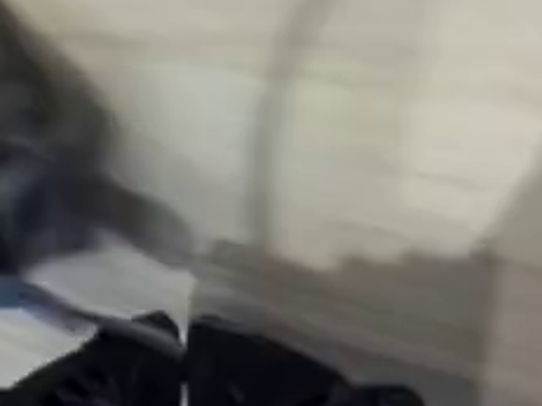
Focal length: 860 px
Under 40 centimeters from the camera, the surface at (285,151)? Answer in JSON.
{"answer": true}
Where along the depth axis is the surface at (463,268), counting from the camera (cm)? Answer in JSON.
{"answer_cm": 18.8}
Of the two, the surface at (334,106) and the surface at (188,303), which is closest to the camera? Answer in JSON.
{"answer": "surface at (334,106)"}
